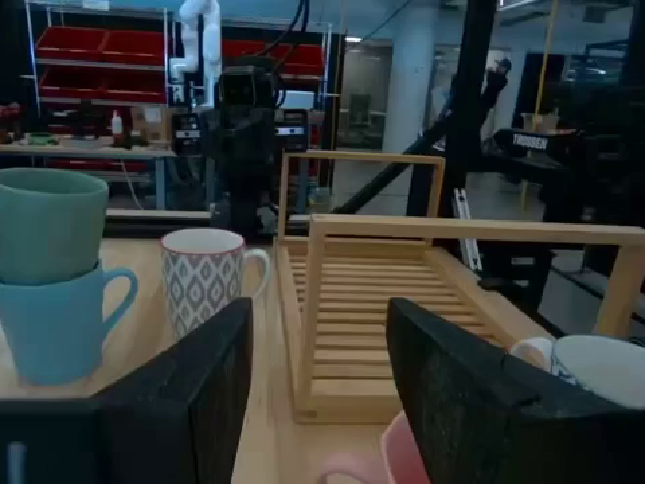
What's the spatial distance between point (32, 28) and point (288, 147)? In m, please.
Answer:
3.20 meters
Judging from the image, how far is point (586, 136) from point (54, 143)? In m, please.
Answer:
2.51 meters
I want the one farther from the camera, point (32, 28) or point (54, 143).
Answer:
Point (32, 28)
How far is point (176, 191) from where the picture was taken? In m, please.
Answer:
2.57 meters
